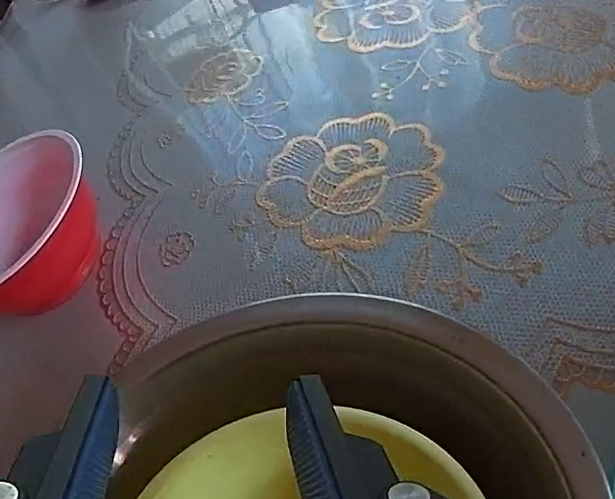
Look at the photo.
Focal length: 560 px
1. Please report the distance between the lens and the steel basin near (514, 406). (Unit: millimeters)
I'd say 133 millimeters.
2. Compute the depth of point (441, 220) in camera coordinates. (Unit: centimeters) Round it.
I'd say 24 centimeters.
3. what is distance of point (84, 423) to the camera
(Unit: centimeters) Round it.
That's 9 centimeters.
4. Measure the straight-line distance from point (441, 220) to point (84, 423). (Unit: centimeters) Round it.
Close to 18 centimeters.
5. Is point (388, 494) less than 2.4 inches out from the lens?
no
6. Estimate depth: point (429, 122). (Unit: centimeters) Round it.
Its depth is about 27 centimeters.
